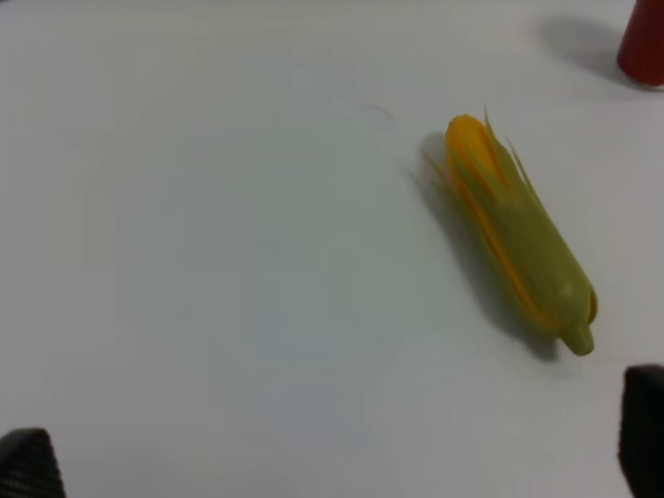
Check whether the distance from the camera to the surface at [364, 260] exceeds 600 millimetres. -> nope
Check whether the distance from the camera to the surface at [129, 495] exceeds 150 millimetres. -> yep
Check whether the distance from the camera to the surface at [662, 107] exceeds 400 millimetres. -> yep
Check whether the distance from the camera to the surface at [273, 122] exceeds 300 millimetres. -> yep
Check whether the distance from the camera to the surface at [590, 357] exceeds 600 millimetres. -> nope
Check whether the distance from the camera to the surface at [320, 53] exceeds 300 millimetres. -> yep
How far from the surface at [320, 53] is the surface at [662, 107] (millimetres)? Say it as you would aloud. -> two hundred ninety-three millimetres
